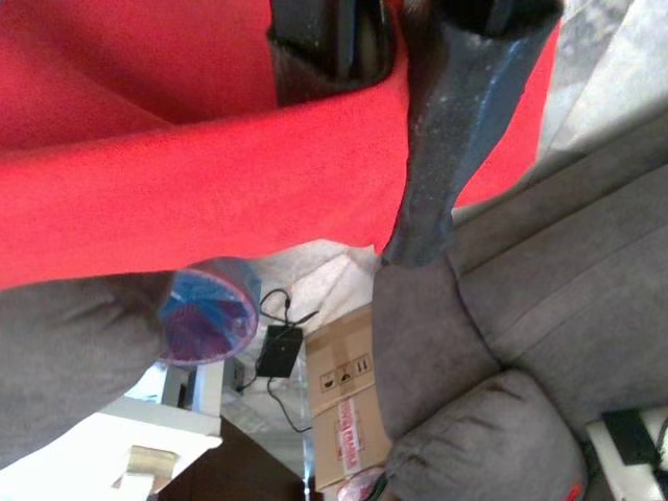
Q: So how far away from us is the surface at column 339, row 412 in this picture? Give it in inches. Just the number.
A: 39.5
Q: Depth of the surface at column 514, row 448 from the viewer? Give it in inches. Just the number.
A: 23.4
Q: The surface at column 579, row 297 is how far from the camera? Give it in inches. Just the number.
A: 24.6
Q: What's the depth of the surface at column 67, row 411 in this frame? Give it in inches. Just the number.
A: 14.3
